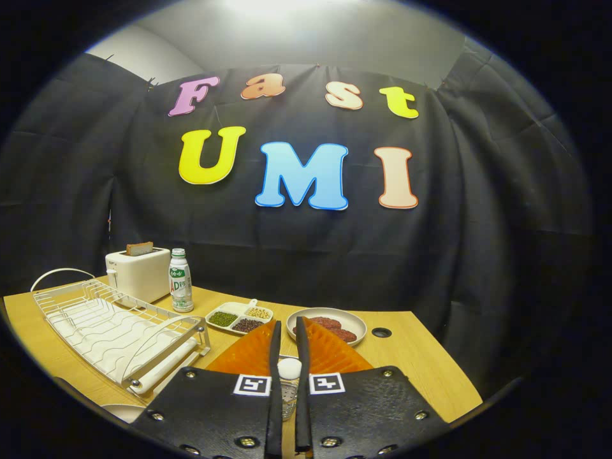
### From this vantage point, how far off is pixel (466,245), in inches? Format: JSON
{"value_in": 25.9}

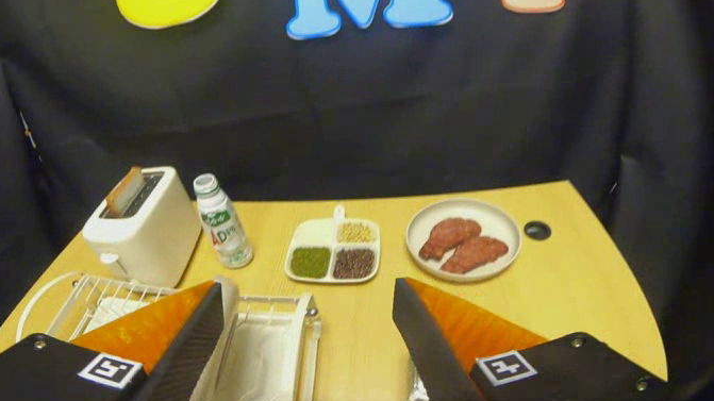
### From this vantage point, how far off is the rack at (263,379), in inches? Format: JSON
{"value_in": 14.9}

